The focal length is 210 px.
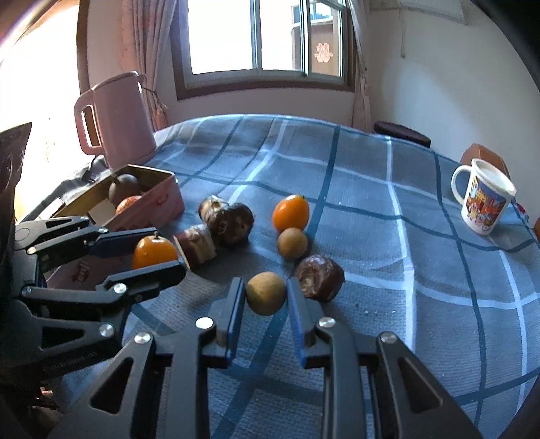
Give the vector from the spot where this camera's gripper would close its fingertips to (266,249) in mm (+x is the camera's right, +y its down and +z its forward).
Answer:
(1, -20, 61)

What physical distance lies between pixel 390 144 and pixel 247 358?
38.6 cm

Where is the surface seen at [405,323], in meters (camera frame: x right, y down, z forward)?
(0.108, 0.070, 0.118)

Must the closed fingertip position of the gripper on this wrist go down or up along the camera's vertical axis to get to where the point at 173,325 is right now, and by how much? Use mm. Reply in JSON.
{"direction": "down", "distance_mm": 34}

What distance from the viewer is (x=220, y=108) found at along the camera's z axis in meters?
1.130

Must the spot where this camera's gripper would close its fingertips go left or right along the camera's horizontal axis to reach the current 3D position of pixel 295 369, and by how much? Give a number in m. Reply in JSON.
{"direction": "right", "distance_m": 0.019}

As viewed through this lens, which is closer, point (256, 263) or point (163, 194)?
point (256, 263)

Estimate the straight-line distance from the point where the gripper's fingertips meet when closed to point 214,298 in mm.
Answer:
48

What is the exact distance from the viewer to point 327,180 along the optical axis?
289mm

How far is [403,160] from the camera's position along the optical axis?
28.7 cm

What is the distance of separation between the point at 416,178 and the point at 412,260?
0.203 metres

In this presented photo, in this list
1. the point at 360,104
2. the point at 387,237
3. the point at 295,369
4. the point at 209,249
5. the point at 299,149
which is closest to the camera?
the point at 295,369

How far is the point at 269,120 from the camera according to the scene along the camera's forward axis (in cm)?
38.1

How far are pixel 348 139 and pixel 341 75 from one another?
6.796 feet

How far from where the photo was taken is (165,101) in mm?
891

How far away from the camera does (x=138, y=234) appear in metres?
0.132

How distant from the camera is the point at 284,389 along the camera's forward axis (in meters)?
0.100

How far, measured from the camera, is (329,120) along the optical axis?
1.796m

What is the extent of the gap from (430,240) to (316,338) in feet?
0.708

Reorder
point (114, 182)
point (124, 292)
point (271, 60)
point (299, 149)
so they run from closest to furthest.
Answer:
point (124, 292)
point (114, 182)
point (299, 149)
point (271, 60)

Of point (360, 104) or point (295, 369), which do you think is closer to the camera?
point (295, 369)

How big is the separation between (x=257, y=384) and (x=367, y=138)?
392 mm

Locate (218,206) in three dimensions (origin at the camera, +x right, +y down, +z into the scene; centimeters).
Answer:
(-4.3, -2.4, 19.6)

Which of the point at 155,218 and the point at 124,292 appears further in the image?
the point at 155,218

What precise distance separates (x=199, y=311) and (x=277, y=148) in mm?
305

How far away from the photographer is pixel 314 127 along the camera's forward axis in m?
0.348

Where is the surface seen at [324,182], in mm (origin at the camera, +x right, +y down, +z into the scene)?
(89, -71, 286)
